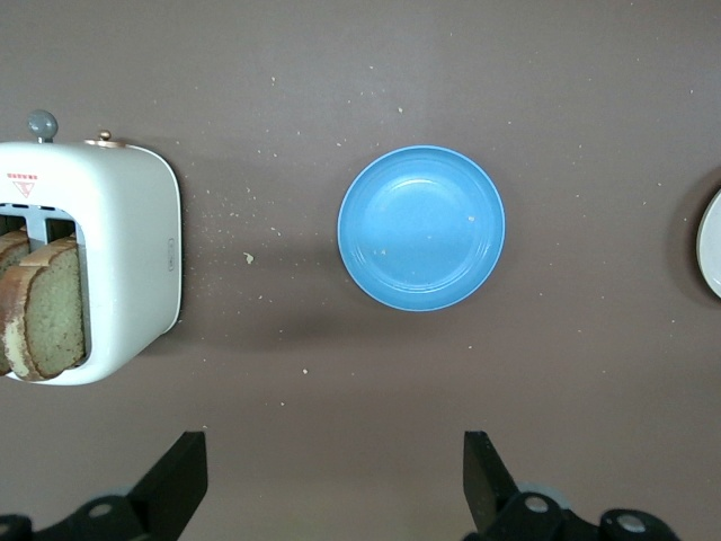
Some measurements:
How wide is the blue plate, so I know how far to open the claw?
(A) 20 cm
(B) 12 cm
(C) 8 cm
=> A
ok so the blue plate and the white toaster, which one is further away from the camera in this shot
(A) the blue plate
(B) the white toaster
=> A
